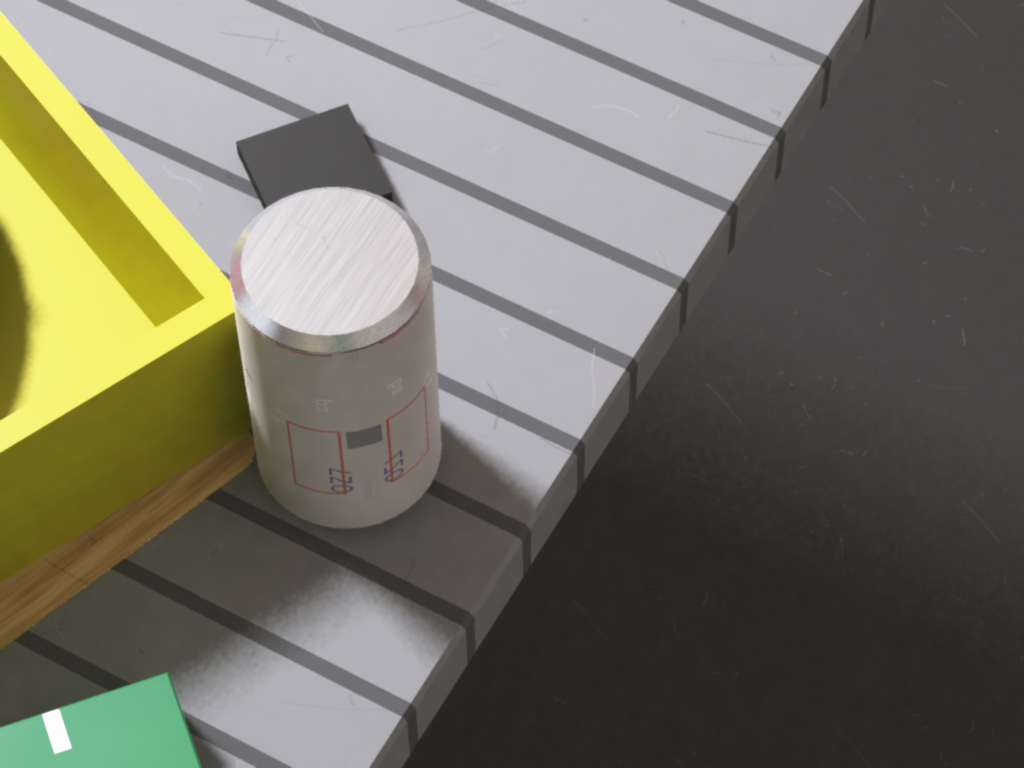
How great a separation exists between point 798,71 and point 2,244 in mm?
314

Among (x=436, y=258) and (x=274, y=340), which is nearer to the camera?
(x=274, y=340)

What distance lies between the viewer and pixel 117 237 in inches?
43.25

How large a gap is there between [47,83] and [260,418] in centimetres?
15.4

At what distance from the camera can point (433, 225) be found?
1150 mm

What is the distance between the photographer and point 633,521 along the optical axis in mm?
2091

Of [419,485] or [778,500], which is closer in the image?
[419,485]

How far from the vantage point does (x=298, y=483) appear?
1.055 metres

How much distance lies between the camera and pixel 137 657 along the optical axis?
1052 millimetres

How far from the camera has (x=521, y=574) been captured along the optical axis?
1.096 m

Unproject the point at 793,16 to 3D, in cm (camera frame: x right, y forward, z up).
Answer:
(11.1, 120.3, 14.5)

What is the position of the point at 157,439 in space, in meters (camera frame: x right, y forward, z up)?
(-0.124, 1.066, -0.019)

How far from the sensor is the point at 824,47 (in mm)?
1194

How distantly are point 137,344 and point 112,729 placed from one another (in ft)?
0.427

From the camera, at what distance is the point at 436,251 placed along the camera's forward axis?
1143mm

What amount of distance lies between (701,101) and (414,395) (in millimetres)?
221

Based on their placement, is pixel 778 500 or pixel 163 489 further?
pixel 778 500
